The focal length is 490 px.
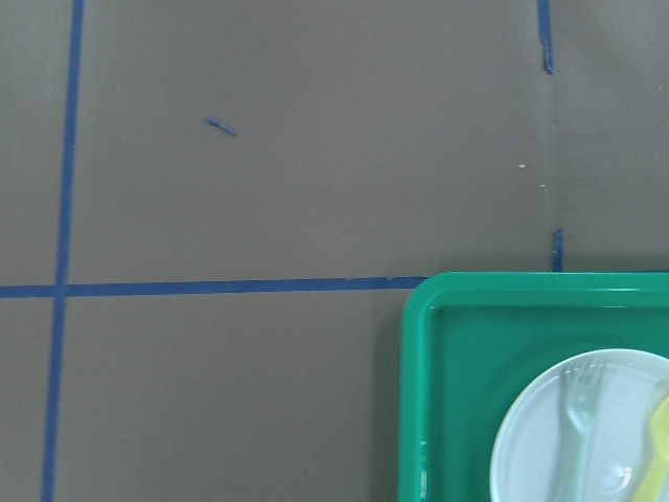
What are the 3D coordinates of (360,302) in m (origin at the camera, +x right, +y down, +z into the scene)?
(0.020, 0.040, 0.393)

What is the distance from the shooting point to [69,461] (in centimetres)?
38.4

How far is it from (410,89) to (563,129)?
13.2cm

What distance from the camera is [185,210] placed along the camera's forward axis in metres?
0.404

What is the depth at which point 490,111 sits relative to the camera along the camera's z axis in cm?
40.8

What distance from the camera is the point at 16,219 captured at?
407mm

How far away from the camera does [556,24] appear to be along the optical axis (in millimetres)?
415

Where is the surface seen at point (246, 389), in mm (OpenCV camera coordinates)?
(-71, 108, 388)

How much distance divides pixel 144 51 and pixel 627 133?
415mm

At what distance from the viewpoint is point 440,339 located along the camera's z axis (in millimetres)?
383

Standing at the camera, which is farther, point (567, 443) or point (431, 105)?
point (431, 105)

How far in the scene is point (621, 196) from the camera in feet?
1.307

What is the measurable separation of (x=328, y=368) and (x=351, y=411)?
3.8 centimetres

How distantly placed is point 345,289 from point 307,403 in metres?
0.095

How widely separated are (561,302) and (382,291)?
0.458ft

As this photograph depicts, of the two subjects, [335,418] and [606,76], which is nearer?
[335,418]

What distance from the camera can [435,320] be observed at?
38.1 centimetres

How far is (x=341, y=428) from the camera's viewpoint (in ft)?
1.256

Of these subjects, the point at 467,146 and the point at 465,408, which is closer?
the point at 465,408

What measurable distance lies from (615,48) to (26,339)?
54.8 cm

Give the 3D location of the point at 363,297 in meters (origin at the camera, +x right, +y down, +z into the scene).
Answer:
(0.023, 0.035, 0.394)
